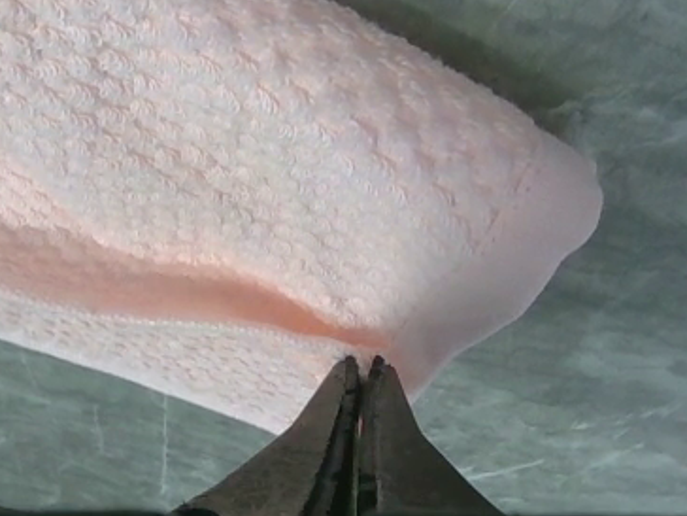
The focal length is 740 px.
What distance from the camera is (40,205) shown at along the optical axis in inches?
6.33

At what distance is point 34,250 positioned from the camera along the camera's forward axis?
171mm

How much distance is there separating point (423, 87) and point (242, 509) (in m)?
0.069

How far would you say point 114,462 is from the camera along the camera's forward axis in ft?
0.885

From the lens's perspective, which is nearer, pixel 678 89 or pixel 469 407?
pixel 678 89

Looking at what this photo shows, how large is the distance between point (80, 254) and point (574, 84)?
11.2cm

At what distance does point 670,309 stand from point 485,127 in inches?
2.36

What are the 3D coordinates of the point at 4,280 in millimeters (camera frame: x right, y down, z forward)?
(-80, 6, 180)

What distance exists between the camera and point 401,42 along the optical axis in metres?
0.114

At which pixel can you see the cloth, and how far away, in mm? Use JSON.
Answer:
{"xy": [150, 161], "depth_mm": 143}

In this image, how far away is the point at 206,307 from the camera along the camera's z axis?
0.169 m

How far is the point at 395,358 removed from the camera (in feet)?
0.522

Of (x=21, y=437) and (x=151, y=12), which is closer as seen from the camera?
(x=151, y=12)

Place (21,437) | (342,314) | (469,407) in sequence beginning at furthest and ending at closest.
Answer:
(21,437) → (469,407) → (342,314)

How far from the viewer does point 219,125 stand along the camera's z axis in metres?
0.131

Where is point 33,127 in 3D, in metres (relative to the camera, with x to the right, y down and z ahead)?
(-0.058, -0.024, 0.144)

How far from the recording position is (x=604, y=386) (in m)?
0.170

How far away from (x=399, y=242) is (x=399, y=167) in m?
0.017
